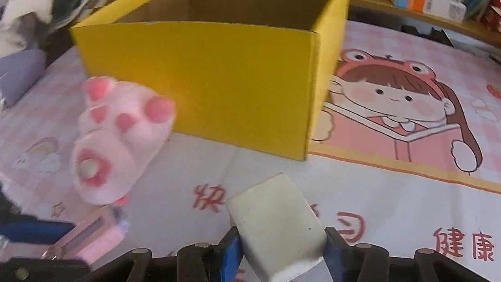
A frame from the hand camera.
Prompt: Suppose a robot must pull the pink plush pig, not push it, so it ends up further off-centre in the image. Which side of the pink plush pig should the gripper hold, right or left?
Response: left

Prompt: If the gripper ignored the item closer to the image's bottom edge, which of the pink plush pig or the white block at column 283, row 235 would it pick?
Response: the pink plush pig

Prompt: Would a person facing the camera see the pink plush pig to the right of the white block at column 283, row 235?
Response: yes

